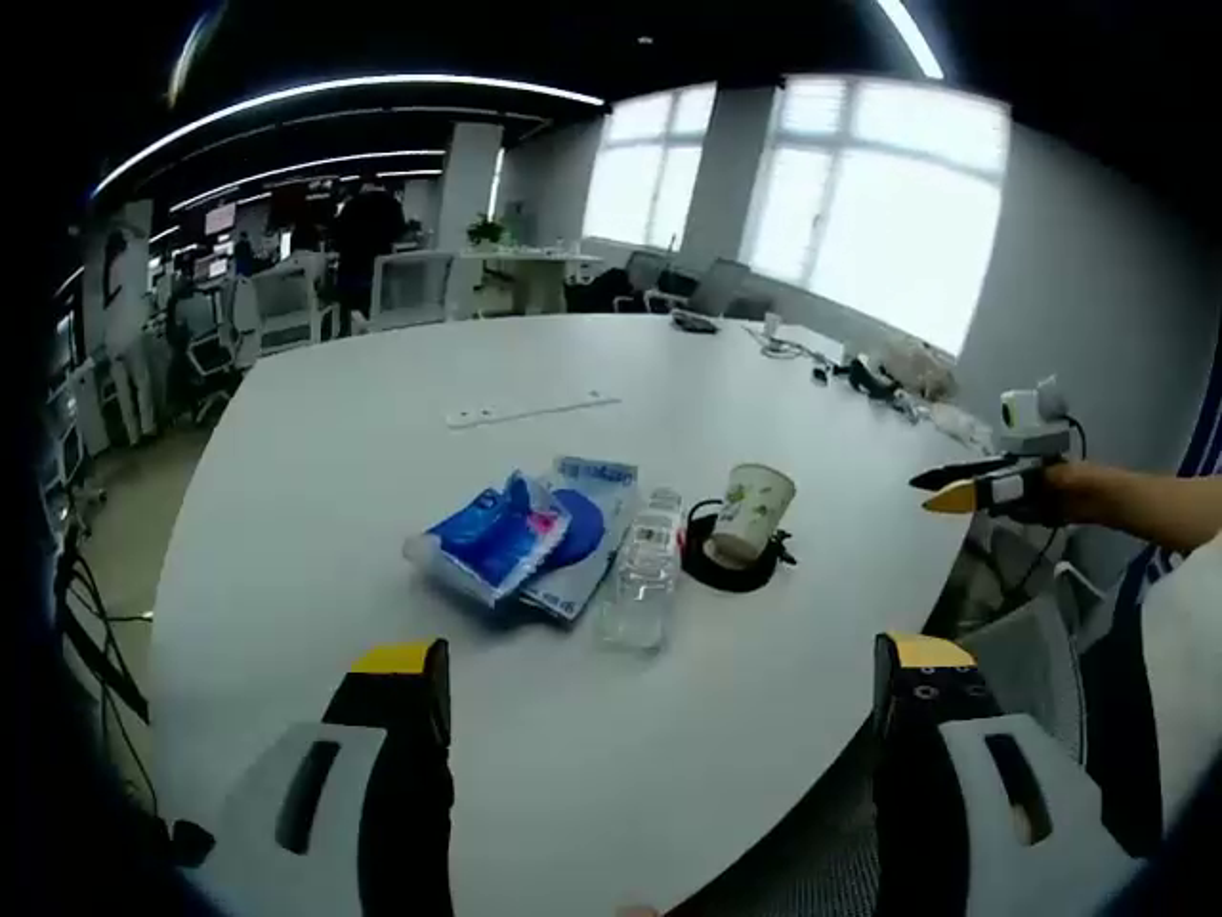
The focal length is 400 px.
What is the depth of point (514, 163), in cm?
480.6
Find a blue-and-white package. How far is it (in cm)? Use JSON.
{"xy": [493, 543], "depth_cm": 30.8}
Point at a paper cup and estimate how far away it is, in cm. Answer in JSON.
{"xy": [760, 491], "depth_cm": 38.4}
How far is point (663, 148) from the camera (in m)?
2.927
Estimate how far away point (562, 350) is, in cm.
85.5
